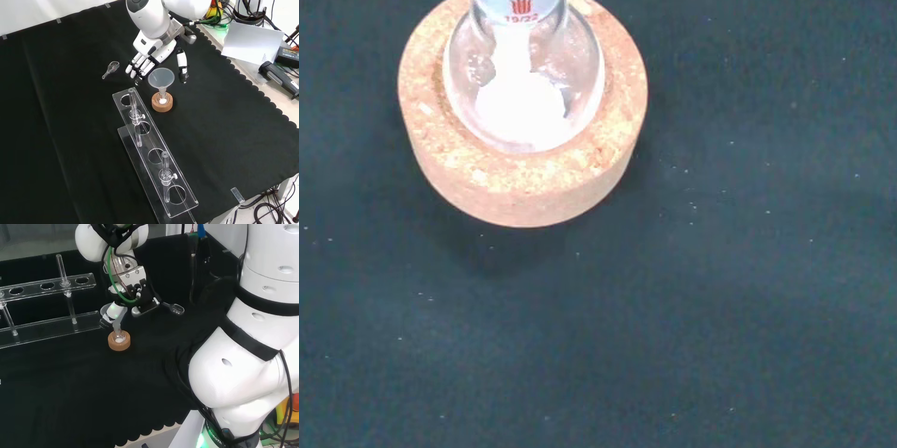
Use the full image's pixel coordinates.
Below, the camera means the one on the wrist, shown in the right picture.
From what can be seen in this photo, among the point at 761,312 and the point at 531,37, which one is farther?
the point at 761,312

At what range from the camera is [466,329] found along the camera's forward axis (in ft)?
0.76

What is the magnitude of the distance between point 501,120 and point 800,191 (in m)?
0.11

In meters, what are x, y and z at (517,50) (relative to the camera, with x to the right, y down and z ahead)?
(-0.022, -0.048, 0.203)

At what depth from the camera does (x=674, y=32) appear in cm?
28.1

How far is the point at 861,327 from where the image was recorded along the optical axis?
0.811 ft

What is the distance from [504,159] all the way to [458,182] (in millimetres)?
16

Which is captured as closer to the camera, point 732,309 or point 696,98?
point 732,309

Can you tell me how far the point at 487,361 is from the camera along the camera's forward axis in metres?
0.23

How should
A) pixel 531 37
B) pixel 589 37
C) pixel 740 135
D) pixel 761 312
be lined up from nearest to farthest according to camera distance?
pixel 531 37 < pixel 589 37 < pixel 761 312 < pixel 740 135

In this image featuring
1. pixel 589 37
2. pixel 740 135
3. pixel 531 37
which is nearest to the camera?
pixel 531 37

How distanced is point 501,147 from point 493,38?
0.112 ft

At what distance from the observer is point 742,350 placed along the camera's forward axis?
0.24 m

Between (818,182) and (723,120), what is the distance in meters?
0.04

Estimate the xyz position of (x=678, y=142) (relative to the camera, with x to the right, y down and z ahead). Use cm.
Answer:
(2.9, -3.0, 26.4)

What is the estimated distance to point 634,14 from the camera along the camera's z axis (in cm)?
28.2

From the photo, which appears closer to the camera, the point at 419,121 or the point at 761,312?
the point at 419,121

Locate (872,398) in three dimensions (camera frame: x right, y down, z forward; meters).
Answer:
(0.089, 0.057, 0.239)

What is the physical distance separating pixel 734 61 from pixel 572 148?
0.09 meters

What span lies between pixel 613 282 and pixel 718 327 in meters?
0.04

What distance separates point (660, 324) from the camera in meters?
0.24

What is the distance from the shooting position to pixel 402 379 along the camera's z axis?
0.22 m

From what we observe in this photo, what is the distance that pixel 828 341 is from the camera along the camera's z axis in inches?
9.61
